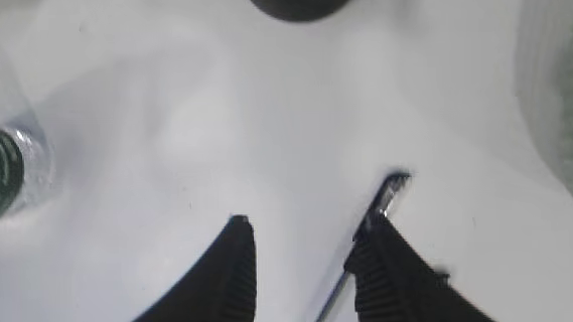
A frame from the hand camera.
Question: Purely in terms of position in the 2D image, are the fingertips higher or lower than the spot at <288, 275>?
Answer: higher

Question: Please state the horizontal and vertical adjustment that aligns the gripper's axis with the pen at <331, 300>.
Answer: right 0.7 inches and down 5.7 inches

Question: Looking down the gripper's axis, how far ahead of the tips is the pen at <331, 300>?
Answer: around 4.9 inches

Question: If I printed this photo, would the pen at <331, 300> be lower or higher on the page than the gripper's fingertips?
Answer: lower

